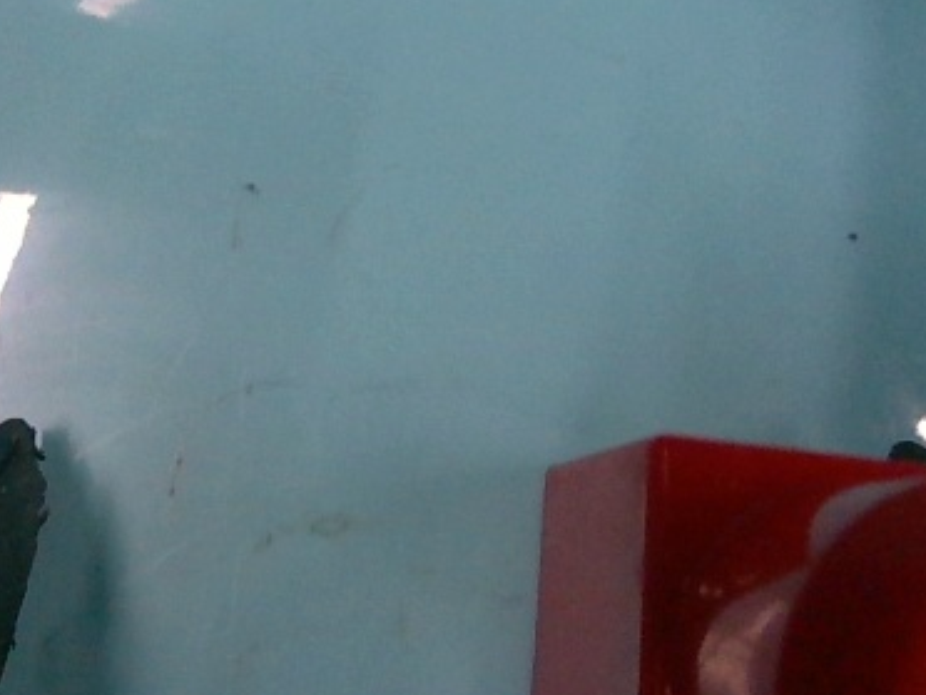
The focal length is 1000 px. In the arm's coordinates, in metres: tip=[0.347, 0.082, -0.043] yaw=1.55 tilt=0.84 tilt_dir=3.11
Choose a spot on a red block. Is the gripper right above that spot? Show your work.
Red block: at (845, 638)
Where the gripper would land: (446, 468)
Error right in the image ≈ 0.020 m
Error up in the image ≈ -0.014 m
Image right, in the arm's axes = (cos(yaw), sin(yaw)) = (cos(1.55), sin(1.55)) = (0.021, 1.000)
Image up, in the arm's axes = (-sin(yaw), cos(yaw)) = (-1.000, 0.021)
Move = error right × image right + error up × image up = 0.020 × (0.021, 1.000) + (-0.014) × (-1.000, 0.021) = (0.014, 0.020) m
Target = tip + move = (0.347, 0.082) + (0.014, 0.020) = (0.361, 0.102) m
Distance to move = √(0.014² + 0.020²) = 0.024 m
Lined up (within 0.02 m)? 0.024 ≥ 0.02, so no
